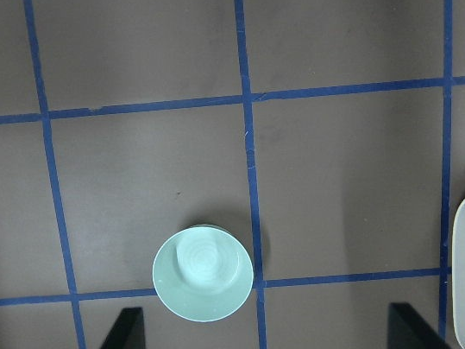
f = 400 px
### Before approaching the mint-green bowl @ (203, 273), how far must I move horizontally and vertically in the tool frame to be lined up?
left: 5.4 centimetres, then down: 11.0 centimetres

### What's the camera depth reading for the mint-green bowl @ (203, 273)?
approximately 51.2 centimetres

